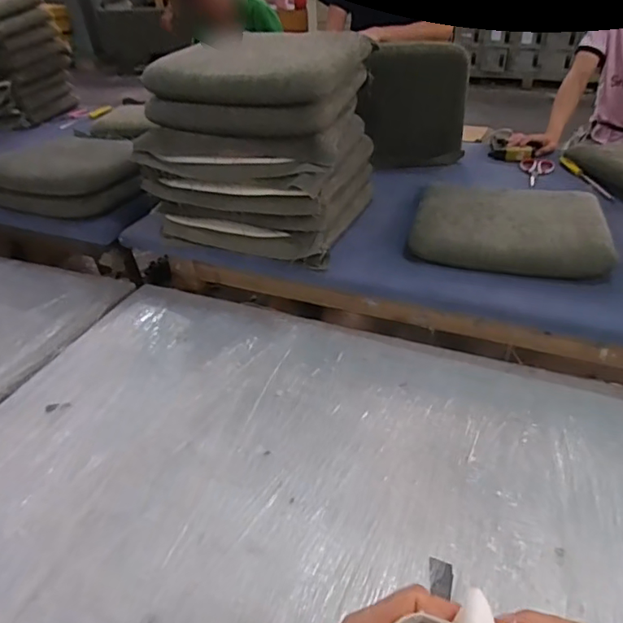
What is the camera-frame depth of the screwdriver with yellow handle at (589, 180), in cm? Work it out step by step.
Edges: (559, 157), (612, 201)
True size across the line of sight ≈ 20.2 cm
Size in the image = √((612 - 559)² + (201 - 157)²) = 69 px
Focal length ≈ 520 px
Distance from the camera = focal length · true size / size in the image = 520 · 20.2 / 69 = 152.2 cm
